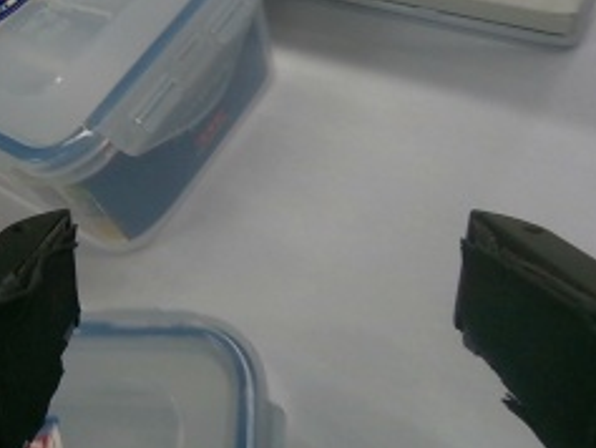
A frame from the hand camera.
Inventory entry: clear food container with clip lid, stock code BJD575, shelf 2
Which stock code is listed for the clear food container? The listed stock code is BJD575.
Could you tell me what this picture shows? Two dark gripper fingers reach over a pale surface with two clear, blue-edged plastic containers on the left and part of another object at the top right.
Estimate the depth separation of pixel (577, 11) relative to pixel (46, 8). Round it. about 4 cm
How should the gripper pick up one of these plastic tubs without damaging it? Grip it gently by its sides, keeping clear of the lid's locking flaps.
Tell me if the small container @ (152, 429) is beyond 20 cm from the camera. no
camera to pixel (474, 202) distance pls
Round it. about 20 cm
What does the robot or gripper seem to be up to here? It seems to be getting ready to pick up or move something on the table, though it isn't holding anything yet.
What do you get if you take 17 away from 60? It's 43.
